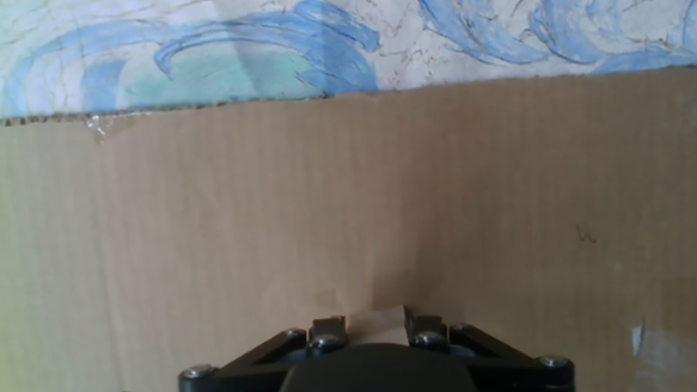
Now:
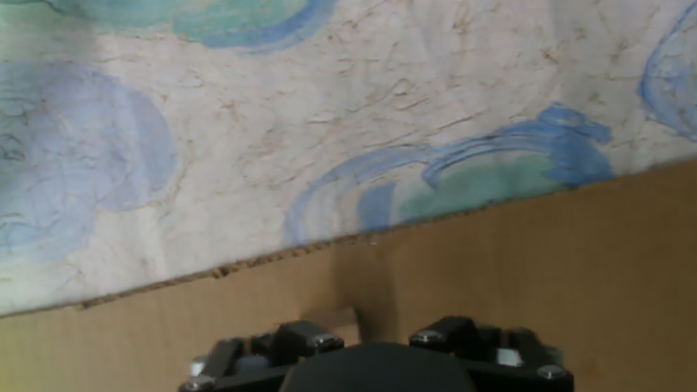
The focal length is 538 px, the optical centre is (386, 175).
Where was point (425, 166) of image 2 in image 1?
[158, 47]
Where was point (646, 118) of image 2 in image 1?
[423, 27]
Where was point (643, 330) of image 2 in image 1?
[393, 267]
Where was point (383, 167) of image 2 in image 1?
[111, 42]
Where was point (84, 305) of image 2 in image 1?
out of view
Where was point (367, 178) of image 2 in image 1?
[94, 52]
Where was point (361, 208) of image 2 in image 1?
[85, 84]
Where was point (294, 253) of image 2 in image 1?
[8, 123]
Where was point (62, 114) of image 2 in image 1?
out of view
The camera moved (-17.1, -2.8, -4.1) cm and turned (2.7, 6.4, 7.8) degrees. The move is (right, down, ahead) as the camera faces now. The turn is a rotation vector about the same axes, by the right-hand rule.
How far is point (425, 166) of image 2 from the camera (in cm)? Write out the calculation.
Match in image 1: (158, 47)
Lens distortion: small
Without the rotation = (158, 47) rotated by (-2.7, -6.4, -7.8) degrees = (71, 105)
Disparity in x = 71 - 425 = -354 px
Pixels from centre = 71 - 386 = -315 px
Depth = (focal length * move right - pixels from centre * move ahead) / disparity = (538 * (-17.1) - (-315) * (-4.1)) / (-354) = (-9199.8 - 1291.5) / (-354) = -10491.3 / (-354) = 29.6 cm
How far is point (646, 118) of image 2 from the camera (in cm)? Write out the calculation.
Match in image 1: (423, 27)
Lens distortion: small
Without the rotation = (423, 27) rotated by (-2.7, -6.4, -7.8) degrees = (344, 54)
Disparity in x = 344 - 646 = -302 px
Pixels from centre = 344 - 386 = -42 px
Depth = (focal length * move right - pixels from centre * move ahead) / disparity = (538 * (-17.1) - (-42) * (-4.1)) / (-302) = (-9199.8 - 172.2) / (-302) = -9372 / (-302) = 31.0 cm
